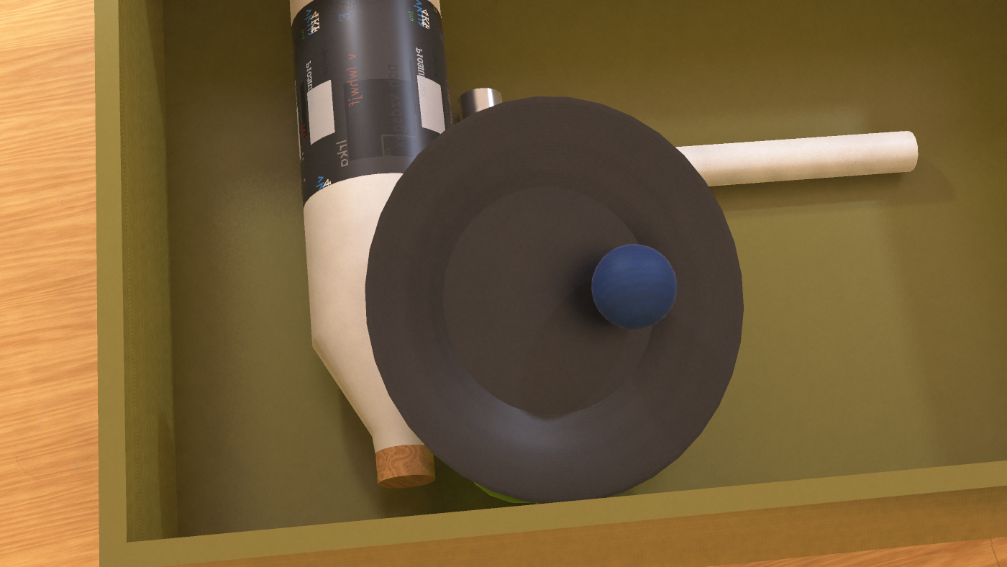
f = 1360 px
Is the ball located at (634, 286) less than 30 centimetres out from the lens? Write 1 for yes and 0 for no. 0
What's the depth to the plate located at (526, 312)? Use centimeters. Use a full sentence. Looking through the camera, the plate located at (526, 312) is about 68.4 centimetres away.
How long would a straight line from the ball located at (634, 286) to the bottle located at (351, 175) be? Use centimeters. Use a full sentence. Between the ball located at (634, 286) and the bottle located at (351, 175), the distance is 16.6 centimetres.
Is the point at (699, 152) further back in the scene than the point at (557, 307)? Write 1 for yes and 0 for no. 1
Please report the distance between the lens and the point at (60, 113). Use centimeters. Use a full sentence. The point at (60, 113) has a depth from the camera of 81.3 centimetres.
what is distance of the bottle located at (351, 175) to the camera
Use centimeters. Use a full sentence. From where the picture was taken, the bottle located at (351, 175) is about 72.0 centimetres away.
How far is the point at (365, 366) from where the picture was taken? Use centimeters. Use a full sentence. By my estimate, the point at (365, 366) is 69.8 centimetres from the camera.
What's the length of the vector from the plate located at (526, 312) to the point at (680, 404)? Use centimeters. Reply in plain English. Straight-line distance, the plate located at (526, 312) to the point at (680, 404): 9.3 centimetres.
